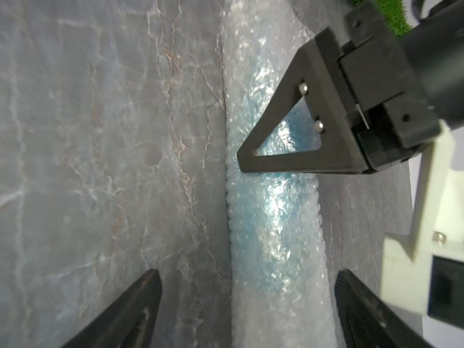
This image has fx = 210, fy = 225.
Q1. Along the line the hand is pointing, how far ahead of the fingertips does the bubble wrap at [282, 309] lie?
(A) 7.4 centimetres (B) 2.2 centimetres (C) 4.1 centimetres
A1. (B)

Q2. Tool frame: the bubble wrap at [282, 309]'s up/down offset from the tool axis?
(A) 5.5 centimetres up (B) 5.5 centimetres down
A2. (B)

Q3. The bubble wrap at [282, 309], left of the hand or right of it?
(A) left (B) right
A3. (B)

